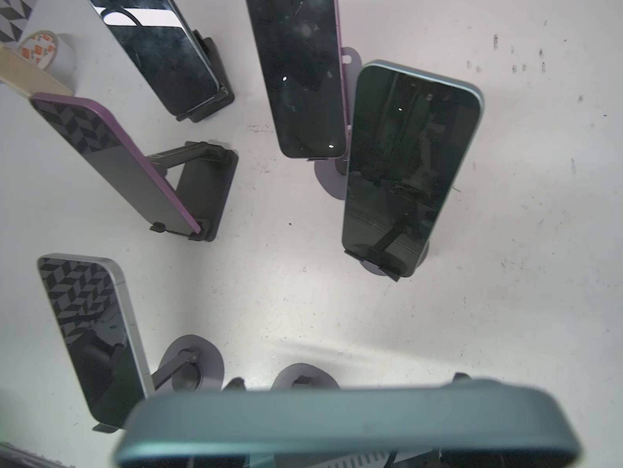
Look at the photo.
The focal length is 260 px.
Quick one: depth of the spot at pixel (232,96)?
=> About 38.2 cm
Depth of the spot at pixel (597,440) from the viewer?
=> About 19.6 cm
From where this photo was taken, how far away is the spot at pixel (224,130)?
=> About 37.9 cm
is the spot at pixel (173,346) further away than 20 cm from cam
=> Yep
